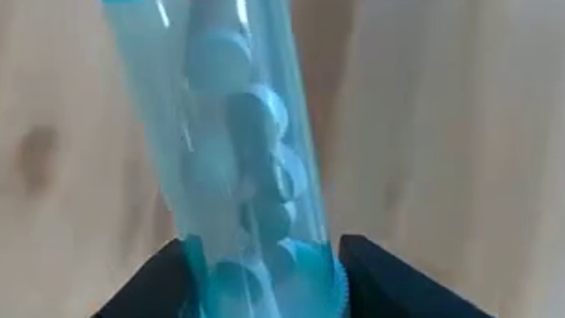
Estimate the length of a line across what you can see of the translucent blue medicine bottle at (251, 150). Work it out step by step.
Physical span ≈ 2.3 cm
Opposite edges: (157, 170), (310, 139)
Span in the image = sqrt((310 - 157)^2 + (170 - 139)^2) = 156 px
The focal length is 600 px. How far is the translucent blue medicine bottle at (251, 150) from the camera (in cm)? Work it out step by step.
Distance from the camera = focal length * physical span / span in the image = 600 * 2.3 / 156 = 8.8 cm
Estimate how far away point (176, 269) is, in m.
0.09
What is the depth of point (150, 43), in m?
0.08
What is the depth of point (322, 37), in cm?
32.4
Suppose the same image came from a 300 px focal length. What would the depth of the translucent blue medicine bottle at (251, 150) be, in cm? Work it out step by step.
Distance from the camera = focal length * physical span / span in the image = 300 * 2.3 / 156 = 4.4 cm
